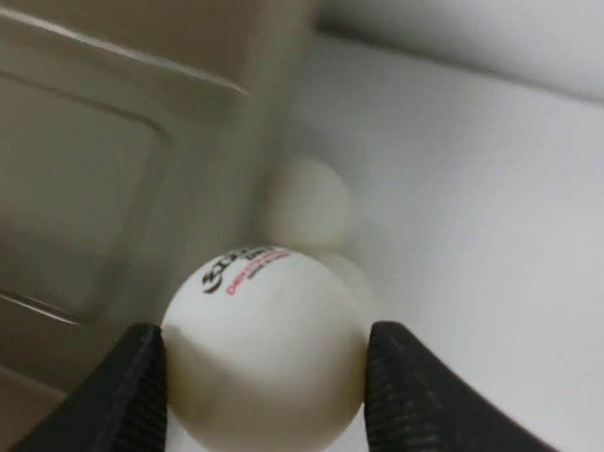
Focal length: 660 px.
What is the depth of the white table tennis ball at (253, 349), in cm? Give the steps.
Real size ≈ 3.4 cm
Endpoints: (166, 349), (365, 349)
Size in the image = 365 - 166 = 199 px
Depth = focal length * real size / size in the image = 660 * 3.4 / 199 = 11.3 cm
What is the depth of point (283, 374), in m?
0.106
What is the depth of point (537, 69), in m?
0.313
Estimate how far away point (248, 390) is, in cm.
10.7
